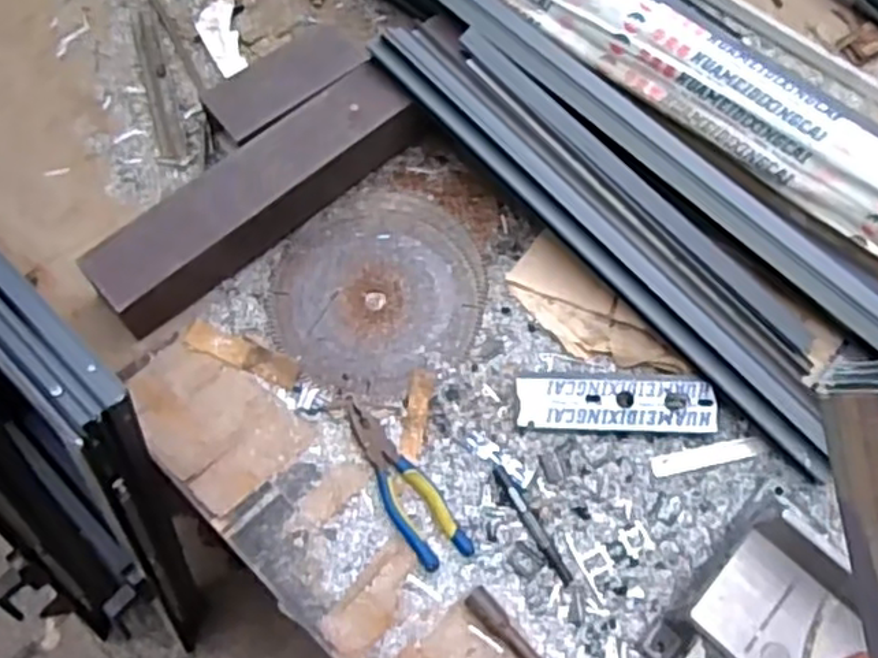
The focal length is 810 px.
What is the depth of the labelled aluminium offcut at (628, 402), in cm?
86.7
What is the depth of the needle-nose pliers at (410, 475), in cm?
83.8
